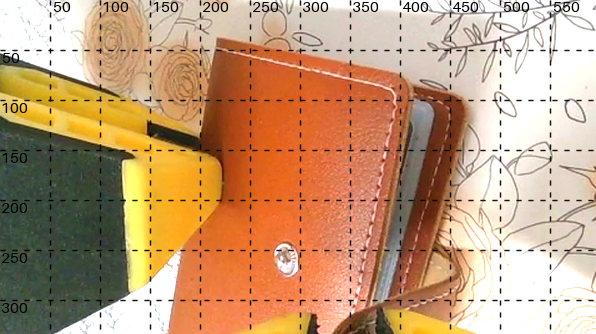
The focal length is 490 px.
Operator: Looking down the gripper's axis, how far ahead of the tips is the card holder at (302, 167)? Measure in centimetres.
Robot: 4.0 cm ahead.
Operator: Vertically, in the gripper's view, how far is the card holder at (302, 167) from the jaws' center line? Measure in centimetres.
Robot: Move 1.5 cm up.
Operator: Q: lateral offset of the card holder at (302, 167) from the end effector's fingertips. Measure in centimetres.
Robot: Maybe 1.1 cm to the left.
